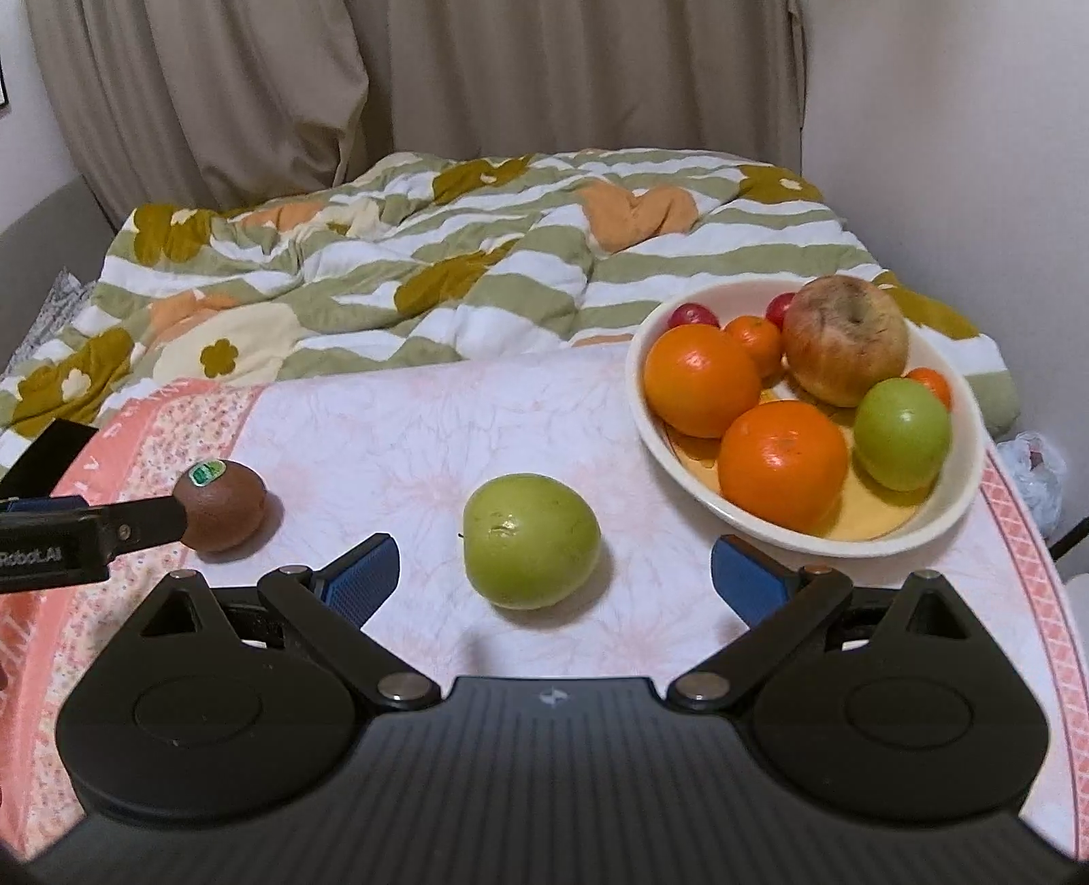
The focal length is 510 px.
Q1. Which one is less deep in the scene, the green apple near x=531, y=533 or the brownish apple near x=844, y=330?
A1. the green apple

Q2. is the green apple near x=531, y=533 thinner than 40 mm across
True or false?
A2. false

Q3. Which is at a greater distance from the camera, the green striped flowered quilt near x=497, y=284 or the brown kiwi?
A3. the green striped flowered quilt

